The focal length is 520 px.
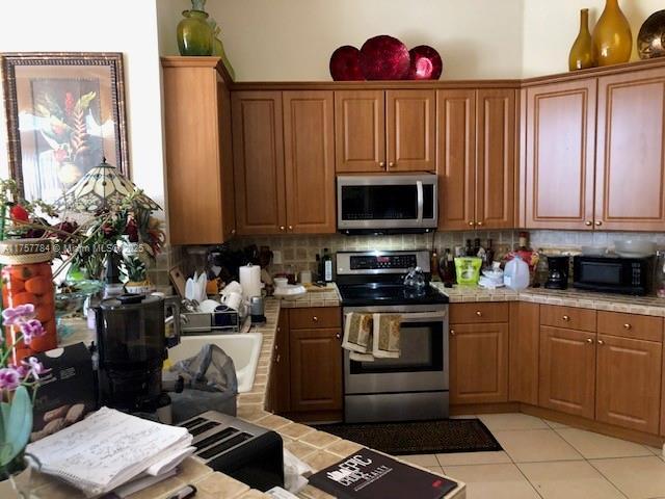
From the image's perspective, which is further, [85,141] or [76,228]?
[85,141]

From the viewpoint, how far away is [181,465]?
3.37 ft

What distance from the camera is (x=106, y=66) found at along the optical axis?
273 centimetres

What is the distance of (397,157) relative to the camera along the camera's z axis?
366 cm

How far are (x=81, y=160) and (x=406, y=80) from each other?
7.10 feet

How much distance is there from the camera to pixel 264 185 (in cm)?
363

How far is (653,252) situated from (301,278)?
2384 millimetres

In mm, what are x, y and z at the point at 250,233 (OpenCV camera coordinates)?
(-574, -113, 3664)

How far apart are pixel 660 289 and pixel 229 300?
2719 mm

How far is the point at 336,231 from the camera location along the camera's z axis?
370 cm

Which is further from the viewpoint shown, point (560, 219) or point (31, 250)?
point (560, 219)

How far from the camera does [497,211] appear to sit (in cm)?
372

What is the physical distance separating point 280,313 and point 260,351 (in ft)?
3.62

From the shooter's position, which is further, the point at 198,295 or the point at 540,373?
the point at 540,373

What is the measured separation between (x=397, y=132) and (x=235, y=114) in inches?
44.3

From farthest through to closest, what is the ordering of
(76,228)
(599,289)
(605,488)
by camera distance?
(599,289) → (605,488) → (76,228)

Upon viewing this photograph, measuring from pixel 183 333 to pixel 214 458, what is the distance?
1.47m

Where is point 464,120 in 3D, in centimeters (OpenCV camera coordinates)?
(92, -90, 363)

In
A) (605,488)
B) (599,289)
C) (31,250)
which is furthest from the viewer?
(599,289)

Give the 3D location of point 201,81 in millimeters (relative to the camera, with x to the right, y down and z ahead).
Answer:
(-732, -934, 2900)

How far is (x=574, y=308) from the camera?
10.7 ft

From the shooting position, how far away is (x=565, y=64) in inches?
146

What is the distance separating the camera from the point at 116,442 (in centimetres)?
104
